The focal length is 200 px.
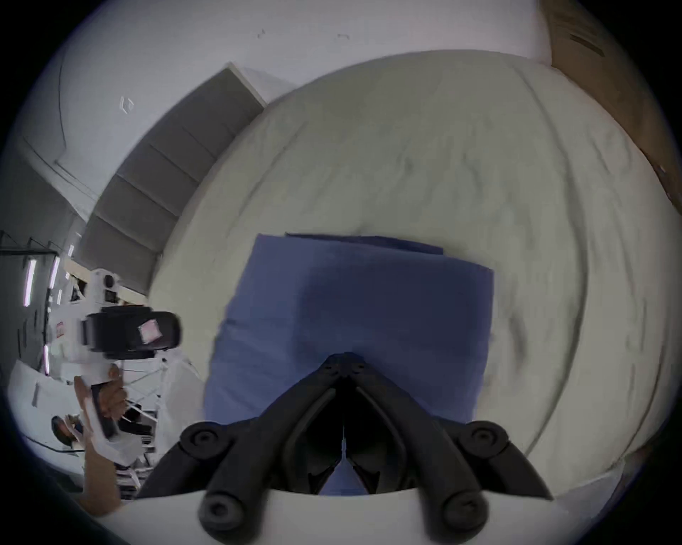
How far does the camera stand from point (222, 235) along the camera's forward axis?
1.081ft

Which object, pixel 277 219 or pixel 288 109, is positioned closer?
pixel 277 219

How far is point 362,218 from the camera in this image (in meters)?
0.20

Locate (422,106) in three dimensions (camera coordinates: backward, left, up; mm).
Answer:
(-248, -139, 283)

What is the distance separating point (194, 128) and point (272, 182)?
71.1cm

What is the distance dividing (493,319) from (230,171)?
65.2 cm

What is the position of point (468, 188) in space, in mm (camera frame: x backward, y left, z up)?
(-164, -127, 84)

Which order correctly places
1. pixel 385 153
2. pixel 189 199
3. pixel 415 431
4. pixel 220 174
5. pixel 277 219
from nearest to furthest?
pixel 415 431
pixel 385 153
pixel 277 219
pixel 220 174
pixel 189 199

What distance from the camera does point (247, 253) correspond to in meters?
0.27

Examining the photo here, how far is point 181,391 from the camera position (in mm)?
231

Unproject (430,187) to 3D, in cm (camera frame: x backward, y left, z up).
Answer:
(-18.3, -9.2, 8.8)

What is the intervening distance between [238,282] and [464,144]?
0.34 meters

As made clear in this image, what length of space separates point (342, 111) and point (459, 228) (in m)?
0.38

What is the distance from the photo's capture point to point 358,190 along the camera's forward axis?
0.22 m

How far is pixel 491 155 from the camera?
0.539ft

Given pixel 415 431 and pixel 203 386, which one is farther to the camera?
pixel 203 386

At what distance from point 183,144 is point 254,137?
35.4 cm

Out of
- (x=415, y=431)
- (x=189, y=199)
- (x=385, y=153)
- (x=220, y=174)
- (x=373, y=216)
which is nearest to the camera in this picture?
(x=415, y=431)

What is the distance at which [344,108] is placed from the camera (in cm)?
35.0

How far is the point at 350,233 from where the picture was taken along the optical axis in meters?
0.20

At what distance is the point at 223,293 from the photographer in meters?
0.26

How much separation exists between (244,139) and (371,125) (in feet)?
1.94

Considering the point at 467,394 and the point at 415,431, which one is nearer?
the point at 415,431
